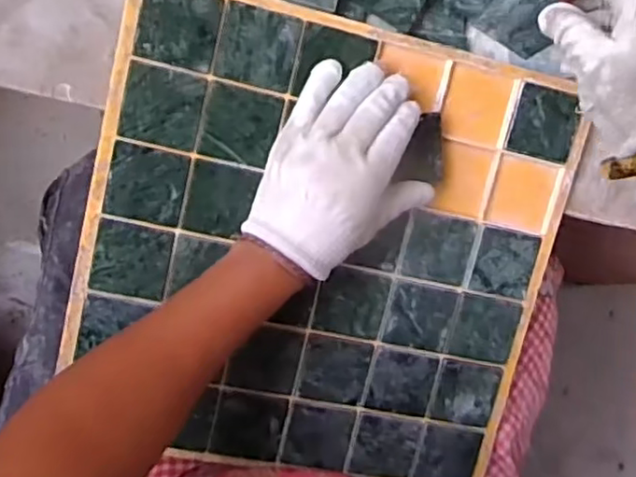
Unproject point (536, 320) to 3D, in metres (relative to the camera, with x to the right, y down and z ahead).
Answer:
(0.173, 0.065, 0.517)

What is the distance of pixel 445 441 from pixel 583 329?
550mm

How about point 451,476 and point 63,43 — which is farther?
point 451,476

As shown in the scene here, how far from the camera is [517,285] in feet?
1.533

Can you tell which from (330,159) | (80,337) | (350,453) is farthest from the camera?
(350,453)

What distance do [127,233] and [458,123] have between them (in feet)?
0.771

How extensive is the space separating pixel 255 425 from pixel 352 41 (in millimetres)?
273

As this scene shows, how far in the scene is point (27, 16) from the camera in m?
0.409

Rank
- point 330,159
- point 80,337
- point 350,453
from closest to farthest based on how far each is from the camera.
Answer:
point 330,159 < point 80,337 < point 350,453

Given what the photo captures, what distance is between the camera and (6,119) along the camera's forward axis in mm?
809

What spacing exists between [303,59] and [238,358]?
209 millimetres

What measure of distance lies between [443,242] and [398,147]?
88 mm

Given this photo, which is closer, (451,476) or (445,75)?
(445,75)

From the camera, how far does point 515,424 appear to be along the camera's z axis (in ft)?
1.653

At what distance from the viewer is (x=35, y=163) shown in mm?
820

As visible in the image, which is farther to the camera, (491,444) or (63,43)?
(491,444)

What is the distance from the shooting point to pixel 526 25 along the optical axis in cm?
39.9

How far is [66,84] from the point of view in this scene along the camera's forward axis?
16.33 inches

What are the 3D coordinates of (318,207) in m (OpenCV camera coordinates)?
(0.001, -0.019, 0.394)

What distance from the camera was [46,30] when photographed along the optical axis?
41.2cm

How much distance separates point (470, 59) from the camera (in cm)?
43.5

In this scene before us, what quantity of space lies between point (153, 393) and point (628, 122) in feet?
0.969

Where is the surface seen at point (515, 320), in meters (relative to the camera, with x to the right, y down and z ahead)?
(0.144, 0.060, 0.474)
